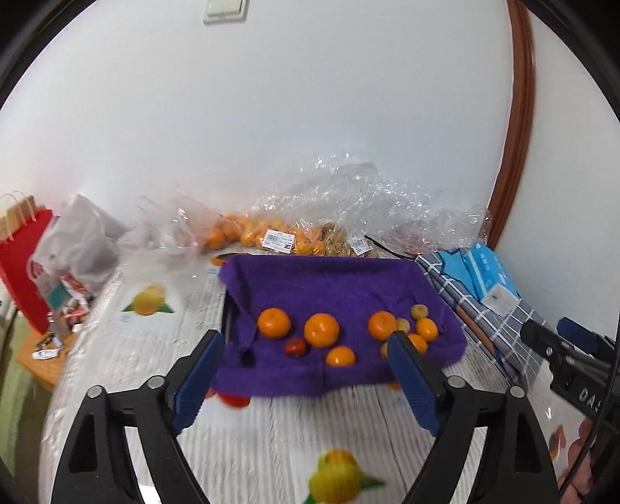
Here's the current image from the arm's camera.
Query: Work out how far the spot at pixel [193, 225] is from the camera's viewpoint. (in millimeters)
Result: About 309 millimeters.
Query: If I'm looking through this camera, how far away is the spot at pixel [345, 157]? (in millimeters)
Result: About 473 millimeters.
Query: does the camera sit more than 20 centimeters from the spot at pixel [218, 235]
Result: Yes.
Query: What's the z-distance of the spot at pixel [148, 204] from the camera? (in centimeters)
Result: About 28.1 centimeters.
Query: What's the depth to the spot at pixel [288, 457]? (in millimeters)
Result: About 177 millimeters.
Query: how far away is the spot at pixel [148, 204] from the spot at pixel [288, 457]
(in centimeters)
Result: About 36.1 centimeters.
